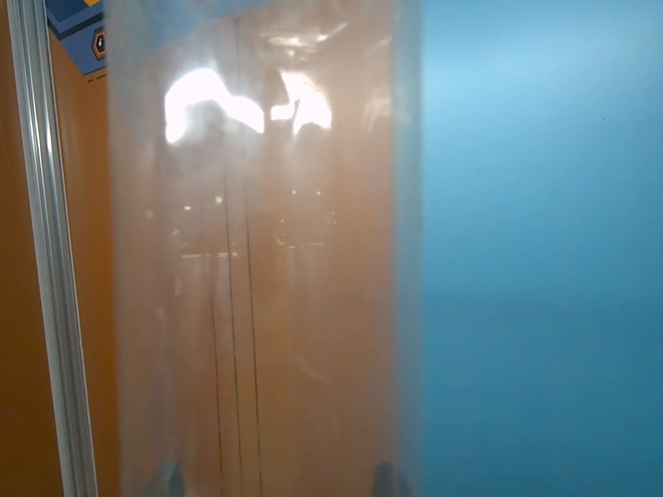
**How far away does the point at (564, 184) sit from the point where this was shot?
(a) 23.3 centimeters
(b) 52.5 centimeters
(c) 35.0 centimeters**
(c) 35.0 centimeters

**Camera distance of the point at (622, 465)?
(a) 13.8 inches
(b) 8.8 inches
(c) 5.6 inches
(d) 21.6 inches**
(a) 13.8 inches

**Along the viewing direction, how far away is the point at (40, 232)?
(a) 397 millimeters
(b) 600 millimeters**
(b) 600 millimeters

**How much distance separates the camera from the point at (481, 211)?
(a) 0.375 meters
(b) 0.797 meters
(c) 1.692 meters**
(a) 0.375 meters

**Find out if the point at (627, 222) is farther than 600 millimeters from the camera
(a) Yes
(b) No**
(b) No

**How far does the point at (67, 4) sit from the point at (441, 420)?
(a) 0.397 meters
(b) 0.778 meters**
(b) 0.778 meters

